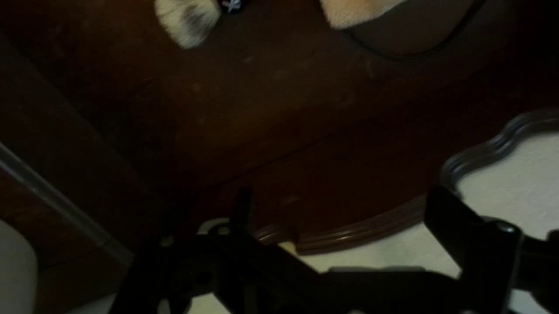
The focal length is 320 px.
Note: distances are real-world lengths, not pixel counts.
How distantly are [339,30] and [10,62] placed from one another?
0.338 meters

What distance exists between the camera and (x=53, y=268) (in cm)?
35.2

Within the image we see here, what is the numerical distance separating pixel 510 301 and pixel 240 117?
35.1 centimetres

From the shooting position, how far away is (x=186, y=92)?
37.7 centimetres

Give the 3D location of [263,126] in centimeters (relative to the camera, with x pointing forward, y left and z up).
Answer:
(40.9, 2.3, 4.1)

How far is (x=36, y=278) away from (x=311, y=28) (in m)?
0.396

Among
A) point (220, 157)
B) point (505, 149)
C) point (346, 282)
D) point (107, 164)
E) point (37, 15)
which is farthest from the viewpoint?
point (220, 157)

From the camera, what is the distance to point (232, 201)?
1.349 ft

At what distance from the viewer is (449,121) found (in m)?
0.343

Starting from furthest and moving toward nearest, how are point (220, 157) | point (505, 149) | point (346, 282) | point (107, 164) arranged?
point (220, 157)
point (107, 164)
point (505, 149)
point (346, 282)

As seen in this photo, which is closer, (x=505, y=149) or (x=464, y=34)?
(x=505, y=149)

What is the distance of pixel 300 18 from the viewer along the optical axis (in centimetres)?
33.6

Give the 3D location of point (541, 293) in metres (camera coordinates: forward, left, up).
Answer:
(0.114, -0.092, -0.048)

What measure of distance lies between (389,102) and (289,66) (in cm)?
13.3

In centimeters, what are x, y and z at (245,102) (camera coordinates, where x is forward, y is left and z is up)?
(38.9, 4.4, 6.9)

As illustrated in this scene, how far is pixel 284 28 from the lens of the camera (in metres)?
0.341

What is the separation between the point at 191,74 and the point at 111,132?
131 mm

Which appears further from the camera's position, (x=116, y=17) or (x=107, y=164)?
(x=107, y=164)

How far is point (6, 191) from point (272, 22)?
29.8 centimetres

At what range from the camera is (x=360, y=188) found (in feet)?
1.099

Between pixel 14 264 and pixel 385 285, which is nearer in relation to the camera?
pixel 385 285

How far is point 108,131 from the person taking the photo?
39.8 cm

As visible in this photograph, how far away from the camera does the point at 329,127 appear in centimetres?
41.4
